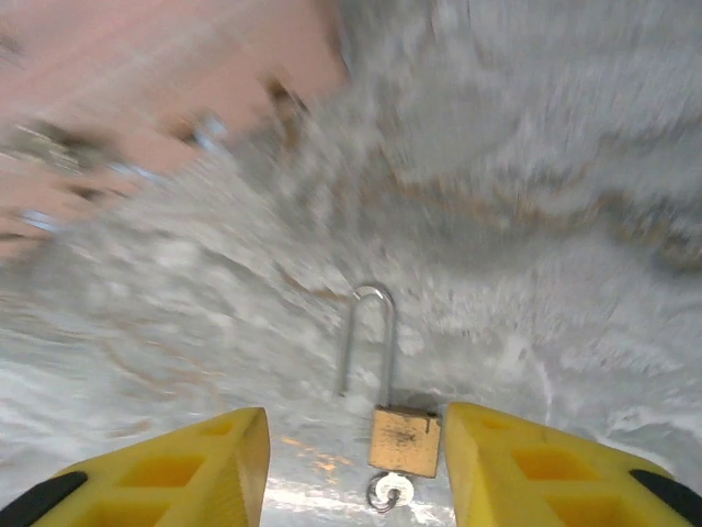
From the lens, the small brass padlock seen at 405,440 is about 18.3 centimeters away.
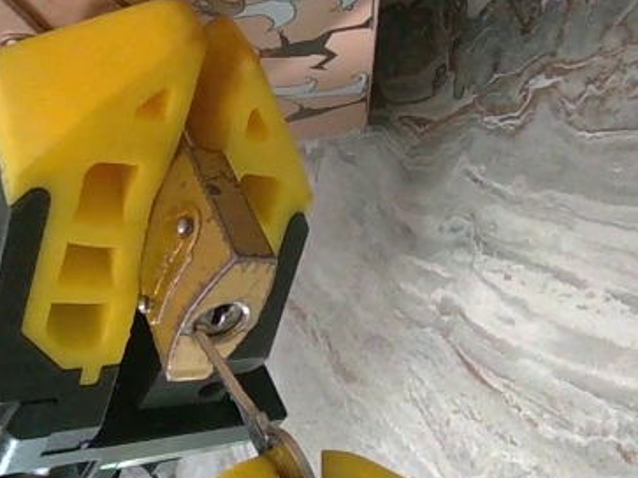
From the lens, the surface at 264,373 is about 17.0 centimeters away.
